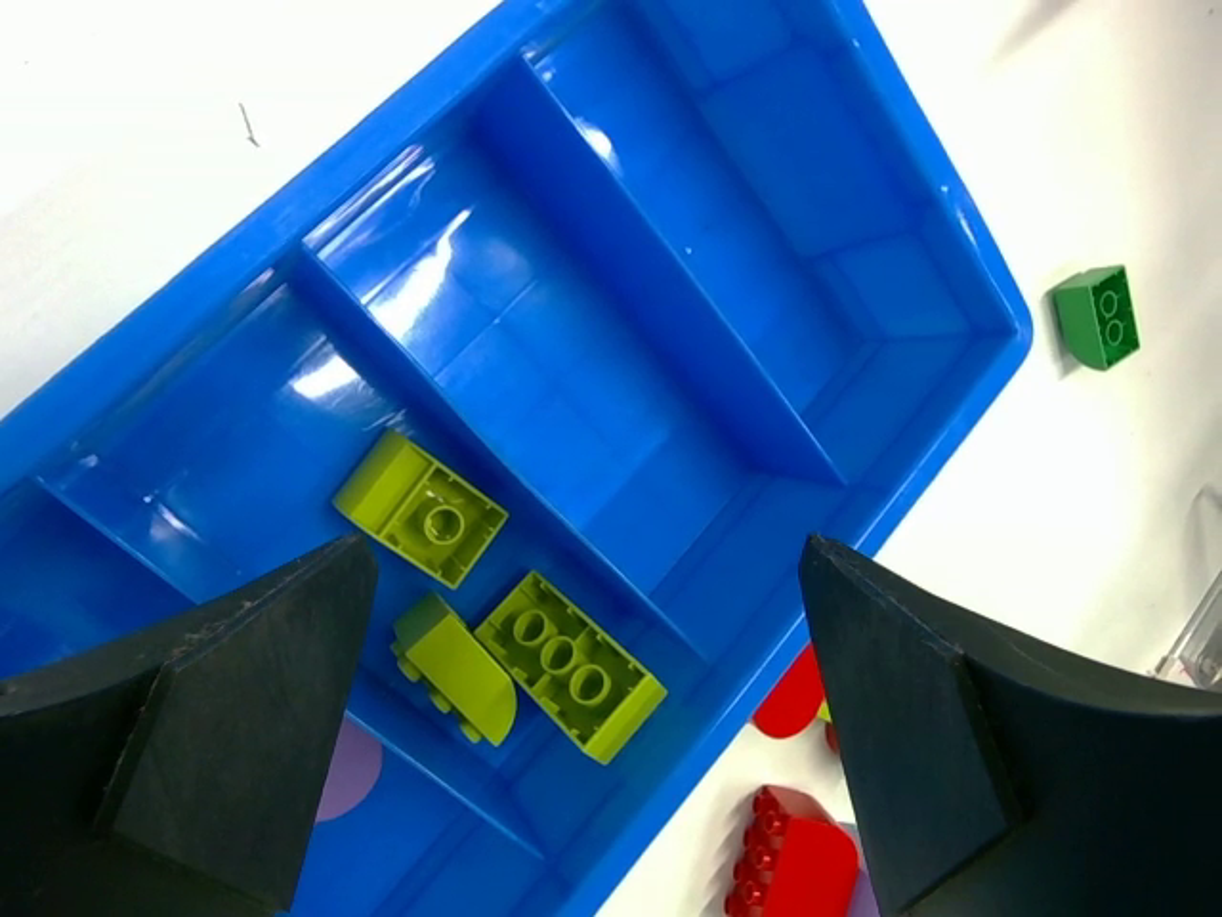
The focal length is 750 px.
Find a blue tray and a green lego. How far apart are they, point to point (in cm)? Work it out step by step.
Blue tray: pixel (655, 258), depth ≈ 24.3 cm
Green lego: pixel (562, 658), depth ≈ 25.6 cm
Gap across the image ≈ 13.7 cm
Depth gap = 25.6 − 24.3 = 1.3 cm
Distance = √(gap across the image² + depth gap²) = √(13.7² + 1.3²) = 13.8 cm
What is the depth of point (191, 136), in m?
0.227
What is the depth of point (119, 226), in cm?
22.2
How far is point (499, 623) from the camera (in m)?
0.269
